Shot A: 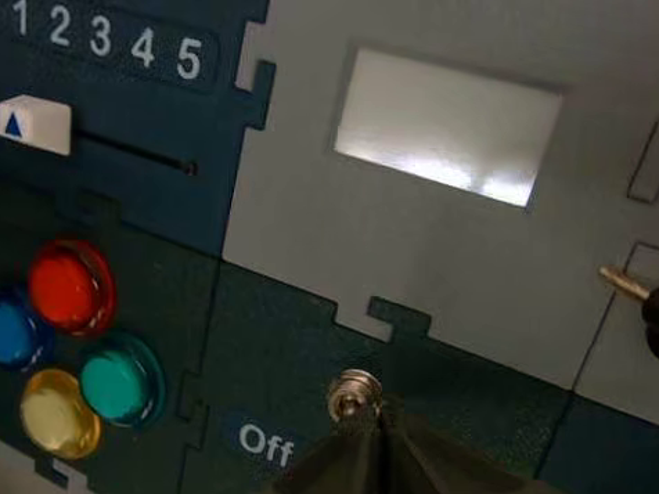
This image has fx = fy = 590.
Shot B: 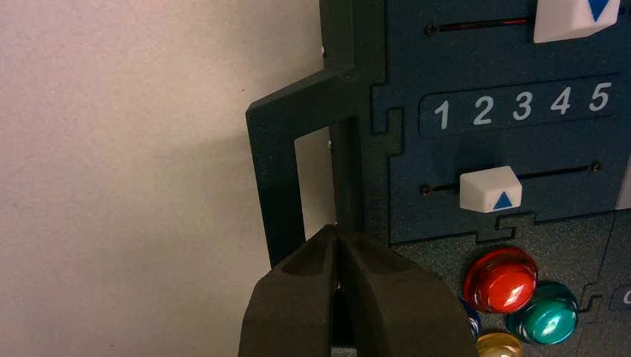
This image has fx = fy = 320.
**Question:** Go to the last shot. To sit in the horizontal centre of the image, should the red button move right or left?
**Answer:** left

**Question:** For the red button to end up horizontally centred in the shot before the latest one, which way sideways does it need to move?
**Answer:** right

